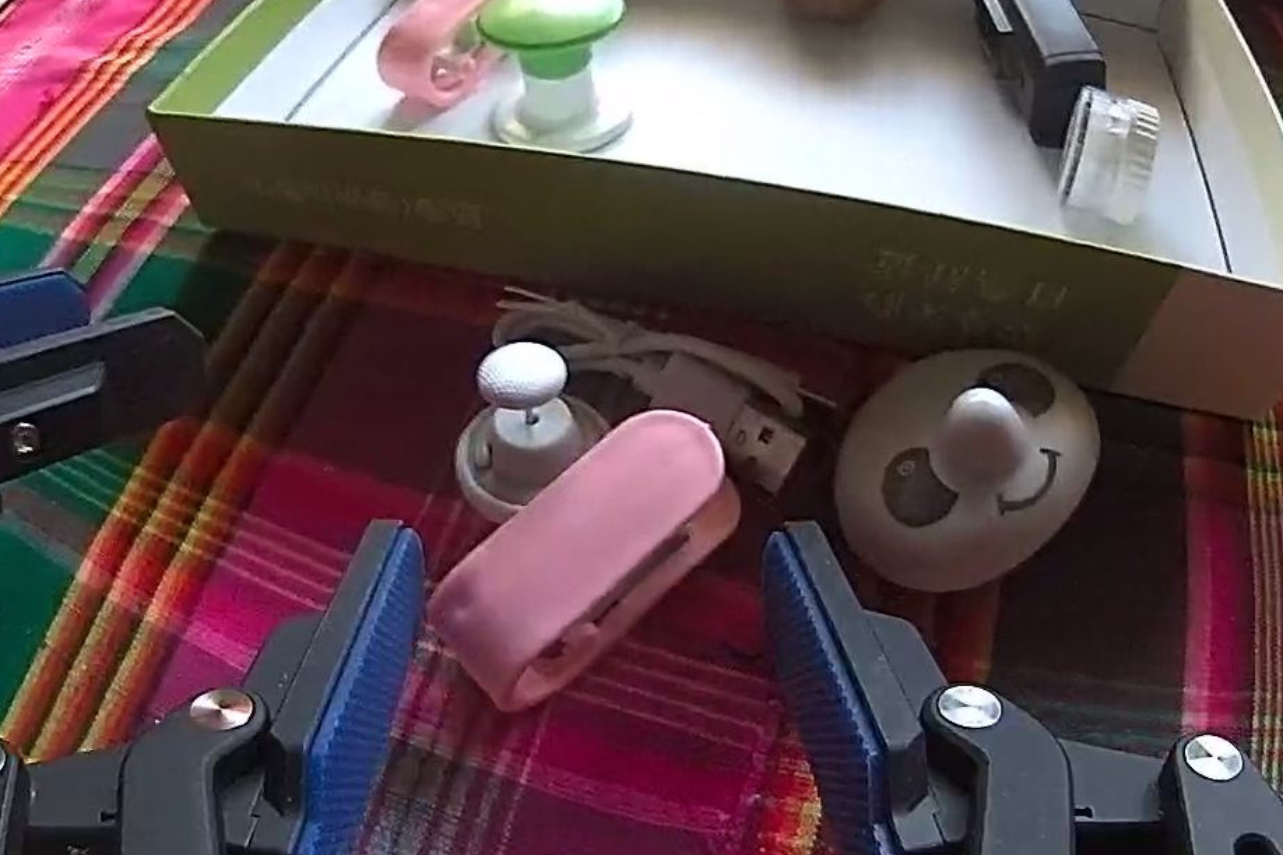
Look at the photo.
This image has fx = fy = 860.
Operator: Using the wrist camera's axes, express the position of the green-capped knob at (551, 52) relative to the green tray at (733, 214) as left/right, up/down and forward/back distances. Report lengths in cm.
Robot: left: 3.1 centimetres; up: 3.9 centimetres; forward: 3.7 centimetres
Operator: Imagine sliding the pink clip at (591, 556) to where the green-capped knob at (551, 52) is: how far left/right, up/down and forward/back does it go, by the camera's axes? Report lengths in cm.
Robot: left: 0.8 centimetres; up: 8.8 centimetres; forward: 6.4 centimetres
